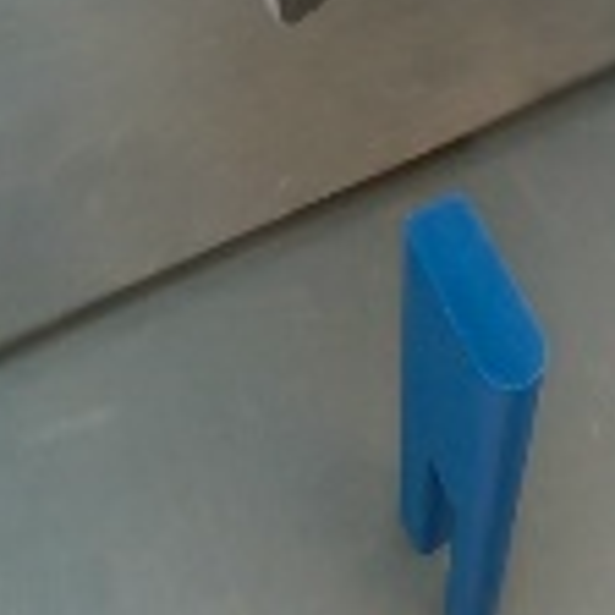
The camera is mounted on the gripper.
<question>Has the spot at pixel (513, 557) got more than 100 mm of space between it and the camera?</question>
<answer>Yep.</answer>
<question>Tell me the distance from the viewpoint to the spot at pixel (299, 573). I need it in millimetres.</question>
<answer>Approx. 254 mm.</answer>
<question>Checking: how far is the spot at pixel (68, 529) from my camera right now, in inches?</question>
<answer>Approx. 10.5 in.</answer>
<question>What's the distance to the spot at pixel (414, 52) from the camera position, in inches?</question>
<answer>Approx. 12.3 in.</answer>
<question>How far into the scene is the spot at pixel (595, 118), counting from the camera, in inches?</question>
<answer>Approx. 13.0 in.</answer>
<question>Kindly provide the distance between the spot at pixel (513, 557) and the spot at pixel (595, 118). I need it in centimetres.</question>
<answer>Approx. 14.9 cm.</answer>
